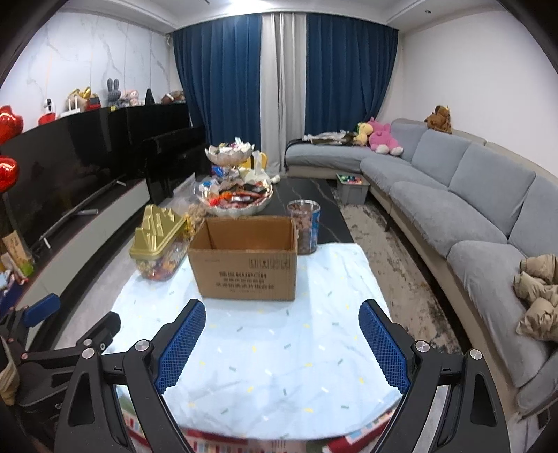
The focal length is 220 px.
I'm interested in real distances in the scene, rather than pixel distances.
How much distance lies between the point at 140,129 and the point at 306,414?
7.581 ft

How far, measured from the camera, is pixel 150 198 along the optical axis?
169.3cm

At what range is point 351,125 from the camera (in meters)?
2.46

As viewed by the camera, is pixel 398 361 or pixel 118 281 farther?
pixel 118 281

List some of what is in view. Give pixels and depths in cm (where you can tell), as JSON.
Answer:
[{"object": "small grey bin", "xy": [352, 186], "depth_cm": 178.9}, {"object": "gold lid", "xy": [159, 246], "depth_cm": 51.0}, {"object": "open cardboard box", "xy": [246, 260], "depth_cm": 42.3}, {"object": "grey corner sofa", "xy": [471, 209]}]

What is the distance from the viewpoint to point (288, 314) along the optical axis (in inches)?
18.37

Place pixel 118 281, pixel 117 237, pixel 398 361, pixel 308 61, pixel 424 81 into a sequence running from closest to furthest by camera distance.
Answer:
pixel 398 361, pixel 118 281, pixel 117 237, pixel 424 81, pixel 308 61

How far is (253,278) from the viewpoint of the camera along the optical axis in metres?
0.45

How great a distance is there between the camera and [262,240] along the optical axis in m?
0.57

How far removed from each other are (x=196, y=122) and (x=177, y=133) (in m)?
0.85

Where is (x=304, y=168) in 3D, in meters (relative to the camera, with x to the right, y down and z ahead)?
(0.218, -0.709, 2.032)

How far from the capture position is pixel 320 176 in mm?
2049

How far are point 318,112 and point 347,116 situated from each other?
1.320 feet

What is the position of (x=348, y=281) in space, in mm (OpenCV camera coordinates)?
(177, 109, 547)

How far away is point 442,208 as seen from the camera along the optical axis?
905 millimetres

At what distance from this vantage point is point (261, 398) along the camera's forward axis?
30.2 centimetres

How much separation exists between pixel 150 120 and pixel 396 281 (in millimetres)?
2533

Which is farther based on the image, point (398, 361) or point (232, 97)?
point (232, 97)
